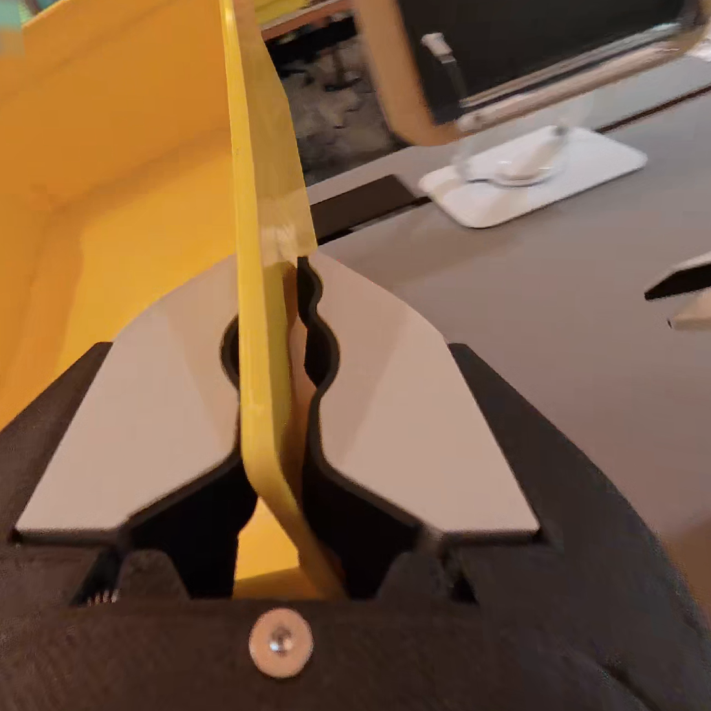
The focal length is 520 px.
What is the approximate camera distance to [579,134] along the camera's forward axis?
70.8 centimetres

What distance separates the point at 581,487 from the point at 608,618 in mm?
17

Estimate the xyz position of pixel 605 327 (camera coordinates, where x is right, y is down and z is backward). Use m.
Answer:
(0.209, -0.031, -0.483)

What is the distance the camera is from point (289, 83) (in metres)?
3.604

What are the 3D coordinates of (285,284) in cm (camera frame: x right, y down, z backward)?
(-1.8, -1.8, -12.2)

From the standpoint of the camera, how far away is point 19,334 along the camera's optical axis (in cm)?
26.8

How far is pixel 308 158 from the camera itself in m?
2.590

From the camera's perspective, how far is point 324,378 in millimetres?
97

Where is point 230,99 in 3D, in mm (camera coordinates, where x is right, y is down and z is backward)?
(-35, -71, -132)

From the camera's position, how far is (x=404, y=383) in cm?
8.8

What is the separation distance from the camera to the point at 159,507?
2.61 inches

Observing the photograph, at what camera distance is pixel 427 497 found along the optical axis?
0.072m

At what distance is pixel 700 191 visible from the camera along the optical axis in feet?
1.892

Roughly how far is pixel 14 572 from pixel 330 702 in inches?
1.49
